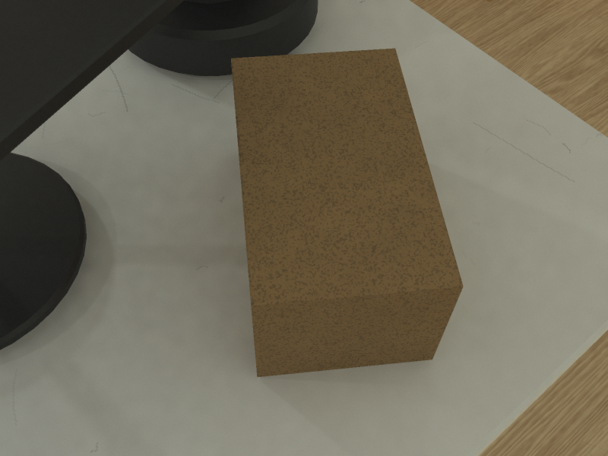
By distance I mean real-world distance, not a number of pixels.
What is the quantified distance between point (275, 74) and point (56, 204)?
0.134 m

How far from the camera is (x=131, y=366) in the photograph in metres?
0.316

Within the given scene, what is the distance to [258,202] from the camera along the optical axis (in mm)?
285

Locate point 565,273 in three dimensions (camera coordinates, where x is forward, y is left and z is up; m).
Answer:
(0.350, -0.133, -0.023)

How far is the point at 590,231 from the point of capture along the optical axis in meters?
0.366

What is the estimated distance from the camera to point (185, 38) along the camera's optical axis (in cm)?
39.9

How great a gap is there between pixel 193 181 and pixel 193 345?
0.099 m

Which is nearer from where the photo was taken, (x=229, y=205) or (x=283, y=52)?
(x=229, y=205)

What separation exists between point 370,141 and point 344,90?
34 millimetres

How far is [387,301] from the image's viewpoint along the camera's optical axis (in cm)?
26.7

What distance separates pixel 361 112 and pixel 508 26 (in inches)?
70.18

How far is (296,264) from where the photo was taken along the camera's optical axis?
0.268 m

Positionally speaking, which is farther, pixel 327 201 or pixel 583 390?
pixel 583 390

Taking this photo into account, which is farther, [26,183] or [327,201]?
[26,183]

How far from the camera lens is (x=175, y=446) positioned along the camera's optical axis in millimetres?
296

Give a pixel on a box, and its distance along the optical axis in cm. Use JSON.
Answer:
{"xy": [339, 214], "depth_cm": 28.2}

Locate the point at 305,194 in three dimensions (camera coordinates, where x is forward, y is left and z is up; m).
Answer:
(0.288, 0.000, 0.014)

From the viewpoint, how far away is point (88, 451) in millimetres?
293
